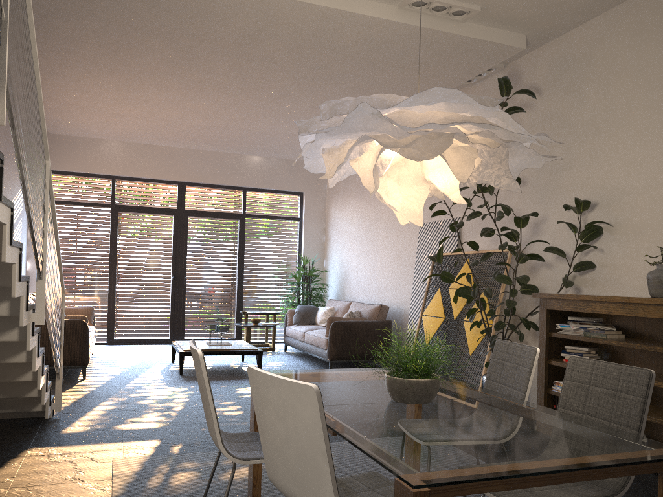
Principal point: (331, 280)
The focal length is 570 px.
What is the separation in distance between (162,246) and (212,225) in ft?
3.22

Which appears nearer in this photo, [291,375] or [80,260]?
[291,375]

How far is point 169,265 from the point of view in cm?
1027

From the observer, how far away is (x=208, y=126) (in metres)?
8.39

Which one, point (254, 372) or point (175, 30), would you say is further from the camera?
point (175, 30)

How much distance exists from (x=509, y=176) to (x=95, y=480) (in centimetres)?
284

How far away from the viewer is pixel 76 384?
6232 mm

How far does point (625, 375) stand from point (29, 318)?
123 inches

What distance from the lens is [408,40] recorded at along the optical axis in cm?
520

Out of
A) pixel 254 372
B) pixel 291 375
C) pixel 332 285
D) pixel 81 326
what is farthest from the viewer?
pixel 332 285

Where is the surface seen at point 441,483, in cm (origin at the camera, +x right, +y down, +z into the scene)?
(28, 51, 144)

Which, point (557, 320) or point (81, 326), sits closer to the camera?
point (557, 320)

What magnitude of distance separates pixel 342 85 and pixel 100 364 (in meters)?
4.81

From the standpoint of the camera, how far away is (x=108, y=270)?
9908mm

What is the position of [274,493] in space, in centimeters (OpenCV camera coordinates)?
(-32, 120, 323)

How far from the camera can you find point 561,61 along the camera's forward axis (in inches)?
208

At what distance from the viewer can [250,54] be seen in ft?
18.5

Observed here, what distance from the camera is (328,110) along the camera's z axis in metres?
2.05

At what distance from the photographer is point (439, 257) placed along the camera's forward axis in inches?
235

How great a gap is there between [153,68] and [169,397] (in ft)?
11.3

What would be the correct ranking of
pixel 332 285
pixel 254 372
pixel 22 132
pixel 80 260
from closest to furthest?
pixel 254 372
pixel 22 132
pixel 80 260
pixel 332 285

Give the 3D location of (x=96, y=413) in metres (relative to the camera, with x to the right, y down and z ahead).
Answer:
(-2.05, 1.16, 4.99)

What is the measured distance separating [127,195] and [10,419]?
5.99 meters
